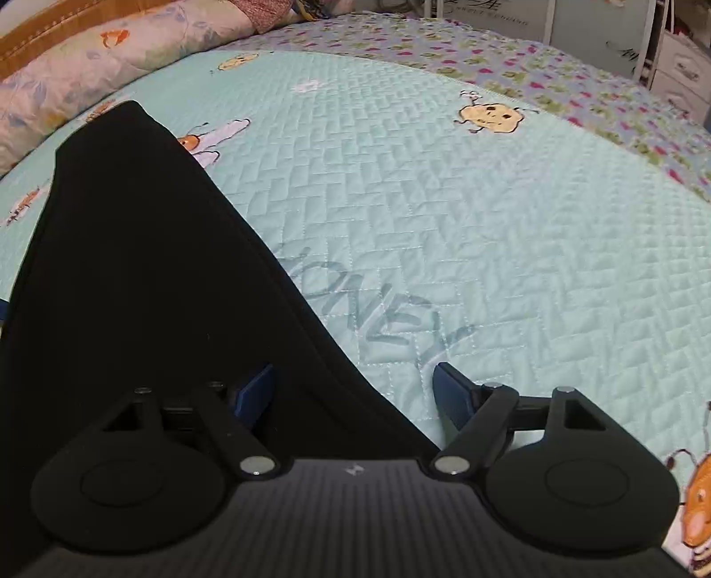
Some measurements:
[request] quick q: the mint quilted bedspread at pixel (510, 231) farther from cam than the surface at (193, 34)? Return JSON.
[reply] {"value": false}
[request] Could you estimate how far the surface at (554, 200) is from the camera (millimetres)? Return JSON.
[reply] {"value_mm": 225}
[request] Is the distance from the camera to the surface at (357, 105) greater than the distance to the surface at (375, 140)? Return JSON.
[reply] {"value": true}
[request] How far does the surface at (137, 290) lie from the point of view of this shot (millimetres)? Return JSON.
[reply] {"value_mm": 173}
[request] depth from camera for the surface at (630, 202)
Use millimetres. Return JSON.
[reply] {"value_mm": 225}
